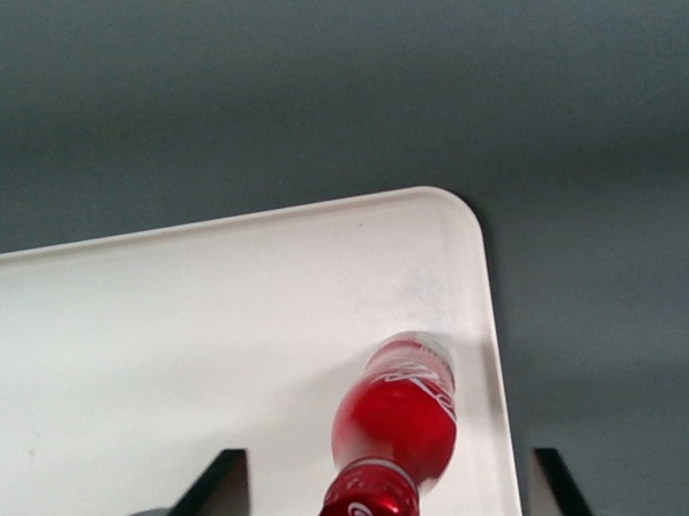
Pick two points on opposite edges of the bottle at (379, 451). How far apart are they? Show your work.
Real span ≈ 4.3 cm
Edges: (332, 432), (439, 477)
Span in pixels = √((439 − 332)² + (477 − 432)²) = 116 px
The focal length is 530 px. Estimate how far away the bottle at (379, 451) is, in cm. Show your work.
Distance from the camera = focal length × real span / span in pixels = 530 × 4.3 / 116 = 19.6 cm
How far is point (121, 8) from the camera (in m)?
0.315
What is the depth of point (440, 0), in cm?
30.8
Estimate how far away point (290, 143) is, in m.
0.316
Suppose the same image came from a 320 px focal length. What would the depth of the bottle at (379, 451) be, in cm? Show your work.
Distance from the camera = focal length × real span / span in pixels = 320 × 4.3 / 116 = 11.9 cm
